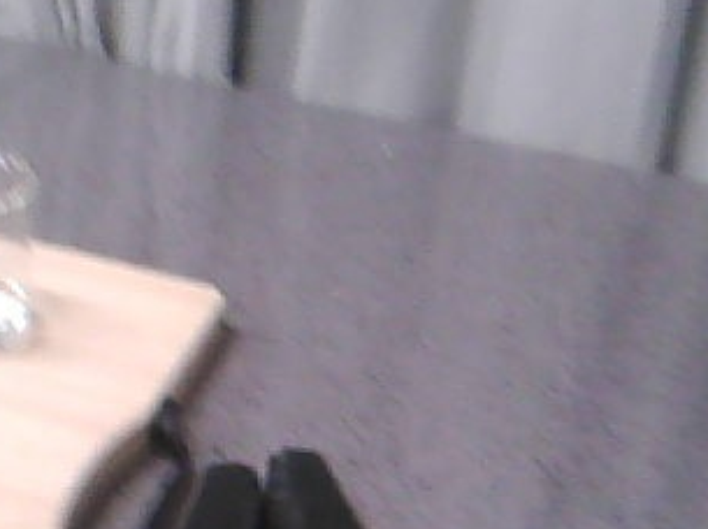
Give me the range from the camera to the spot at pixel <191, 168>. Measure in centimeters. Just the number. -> 64.4
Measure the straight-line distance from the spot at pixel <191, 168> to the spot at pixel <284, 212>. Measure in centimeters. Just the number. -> 7.1
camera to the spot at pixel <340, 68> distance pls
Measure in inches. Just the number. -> 30.4
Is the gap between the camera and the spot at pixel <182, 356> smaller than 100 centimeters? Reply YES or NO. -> YES
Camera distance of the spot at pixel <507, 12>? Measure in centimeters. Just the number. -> 75.2
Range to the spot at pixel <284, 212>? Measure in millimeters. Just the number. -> 610
